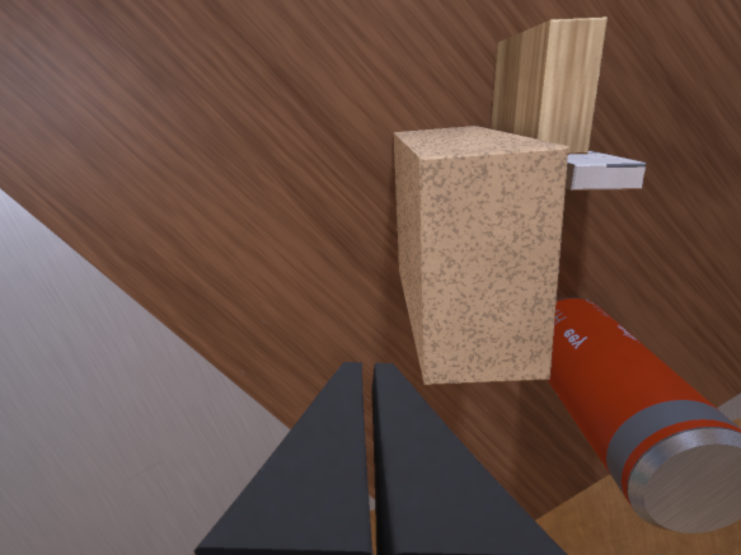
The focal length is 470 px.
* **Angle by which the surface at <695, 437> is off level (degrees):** 46 deg
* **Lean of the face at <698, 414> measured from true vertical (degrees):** 0 deg
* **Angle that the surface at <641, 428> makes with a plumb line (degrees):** 0 deg
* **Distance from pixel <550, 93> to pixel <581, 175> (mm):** 51 mm
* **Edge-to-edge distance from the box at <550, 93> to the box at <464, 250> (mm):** 9 mm
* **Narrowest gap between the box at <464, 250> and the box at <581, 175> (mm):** 34 mm
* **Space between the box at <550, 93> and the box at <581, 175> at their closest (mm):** 8 mm
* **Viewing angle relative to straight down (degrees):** 21 deg
